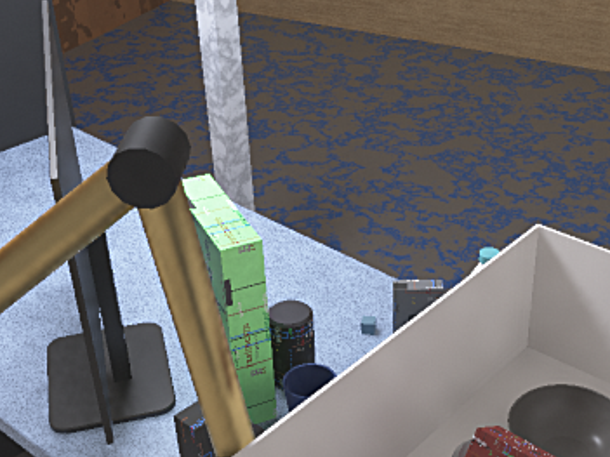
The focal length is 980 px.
The z-distance from the camera to the can @ (x=291, y=337) is 137 centimeters.
Between the monitor @ (x=66, y=357) and the can @ (x=291, y=337), the distance is 36 centimeters.
The camera sees the bowl @ (x=572, y=426) at a depth of 130 centimeters.
Between the spot at pixel (x=233, y=26) and the monitor @ (x=66, y=357), the lens is nearest to the monitor @ (x=66, y=357).
Of the two, the spot at pixel (x=47, y=384) and the spot at pixel (x=40, y=249), the one nearest the camera is the spot at pixel (x=40, y=249).
